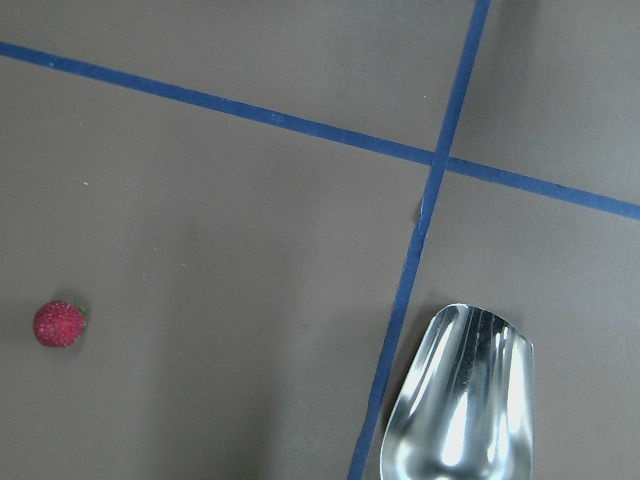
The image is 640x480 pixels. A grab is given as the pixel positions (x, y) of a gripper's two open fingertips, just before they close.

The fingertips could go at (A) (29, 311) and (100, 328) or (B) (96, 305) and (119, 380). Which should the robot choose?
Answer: A

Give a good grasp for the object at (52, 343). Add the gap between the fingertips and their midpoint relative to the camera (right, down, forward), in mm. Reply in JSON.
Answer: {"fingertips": [[52, 285], [77, 359]], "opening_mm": 55, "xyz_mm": [-180, 59, 324]}

